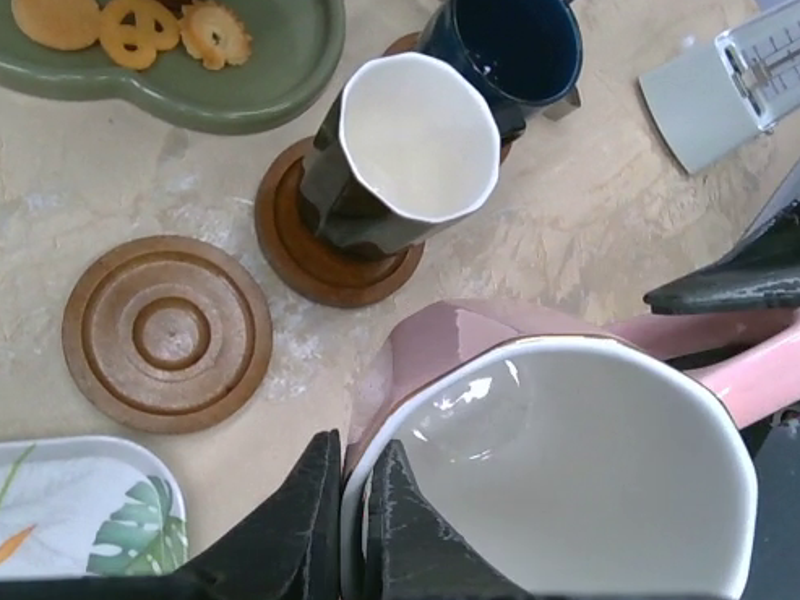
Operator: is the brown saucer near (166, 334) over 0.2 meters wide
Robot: no
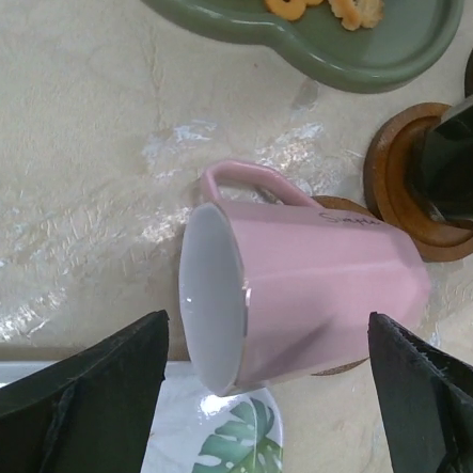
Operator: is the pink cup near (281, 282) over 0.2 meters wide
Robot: no
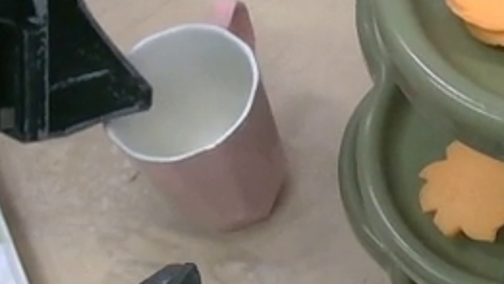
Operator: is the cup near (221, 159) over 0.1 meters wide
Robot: no
